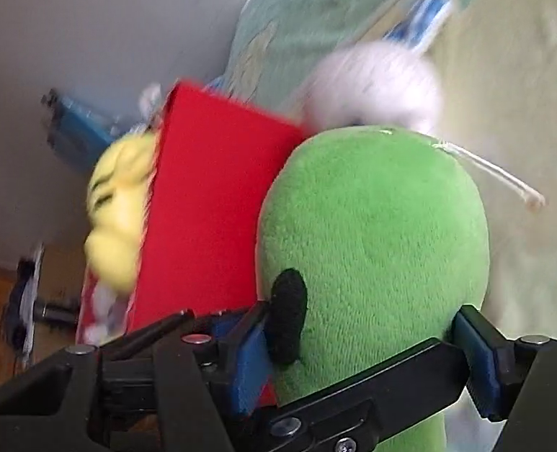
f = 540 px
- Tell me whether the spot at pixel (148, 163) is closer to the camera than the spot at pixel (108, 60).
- yes
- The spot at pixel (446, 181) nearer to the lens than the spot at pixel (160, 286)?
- yes
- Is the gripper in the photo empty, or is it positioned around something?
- Positioned around something.
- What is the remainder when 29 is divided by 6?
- The remainder is 5.
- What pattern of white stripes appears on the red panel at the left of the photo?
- None; the panel is plain.
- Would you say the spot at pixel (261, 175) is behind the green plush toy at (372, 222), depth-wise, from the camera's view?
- yes
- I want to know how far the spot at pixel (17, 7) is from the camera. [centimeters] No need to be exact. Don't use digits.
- eighty-five centimetres
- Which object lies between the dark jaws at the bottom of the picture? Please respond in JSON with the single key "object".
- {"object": "plush toy"}
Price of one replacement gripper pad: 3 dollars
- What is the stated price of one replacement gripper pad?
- One replacement gripper pad is priced at 3 dollars.
